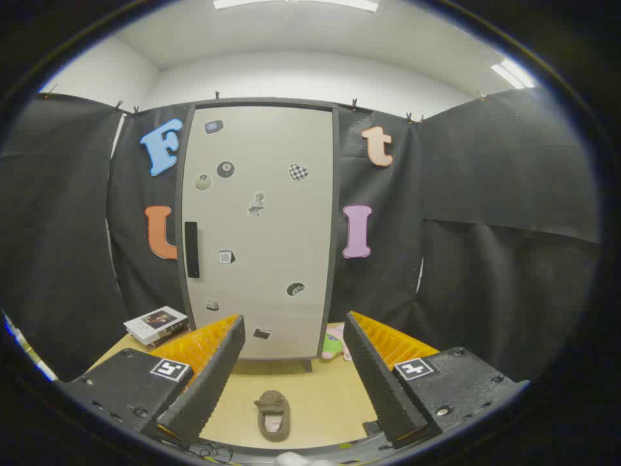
(1) how wide would u say the tall pale shoe cabinet is
Solution: 0.341 metres
(2) How far does the wooden tabletop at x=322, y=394 lie from the point of view of this shot?
Solution: 0.482 metres
(3) What's the spatial distance between the dark vertical handle at x=191, y=248 and the wooden tabletop?
Solution: 0.615 metres
